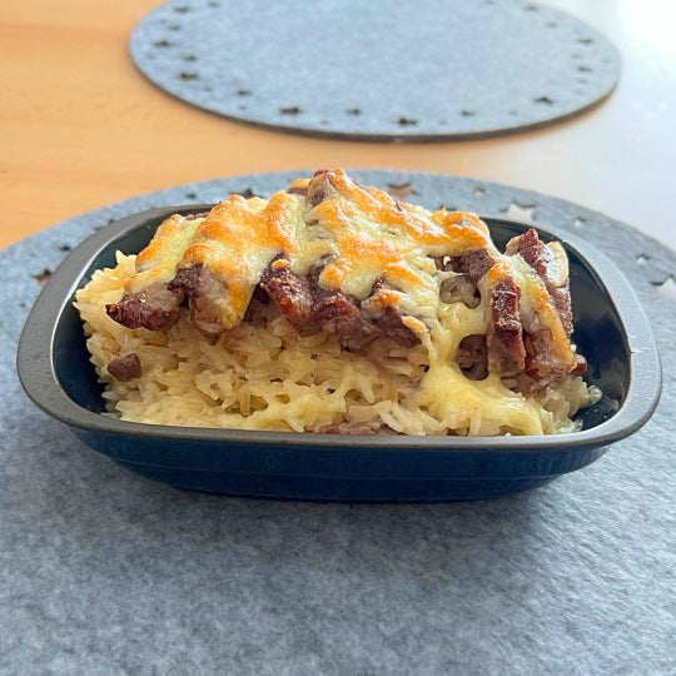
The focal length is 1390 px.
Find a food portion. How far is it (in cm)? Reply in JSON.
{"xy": [339, 321], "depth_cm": 42.6}
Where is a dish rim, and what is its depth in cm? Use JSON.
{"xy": [102, 425], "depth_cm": 40.7}
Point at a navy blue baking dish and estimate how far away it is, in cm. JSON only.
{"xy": [343, 456], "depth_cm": 40.6}
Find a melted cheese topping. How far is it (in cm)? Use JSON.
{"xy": [356, 268], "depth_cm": 43.2}
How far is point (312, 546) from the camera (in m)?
0.433
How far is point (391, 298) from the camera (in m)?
0.424
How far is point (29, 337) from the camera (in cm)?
44.1
